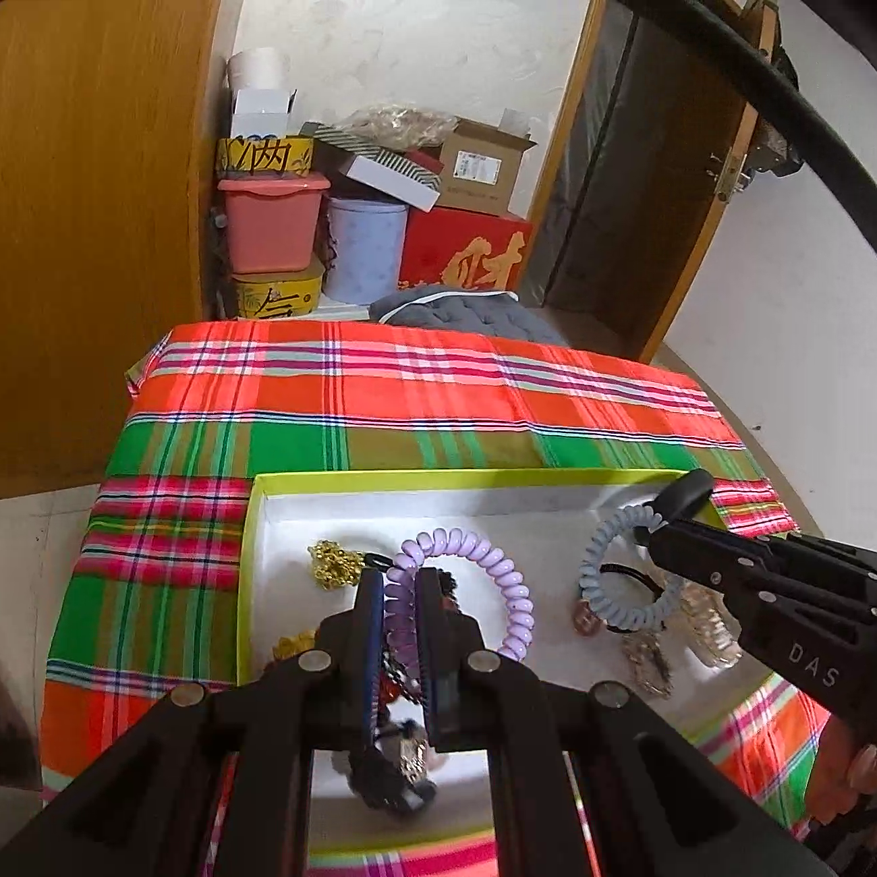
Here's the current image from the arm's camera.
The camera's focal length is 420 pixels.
Q: What's the as-the-crow-flies distance from the jewelry near (457, 543) to the white tray near (542, 516)?
A: 4.4 in
Q: Does a 0.5 in opening suffice to grasp the small gold charm near (336, 567) across its width? Yes or no?
A: no
Q: closer one? the jewelry near (457, 543) / the plaid cloth
A: the jewelry
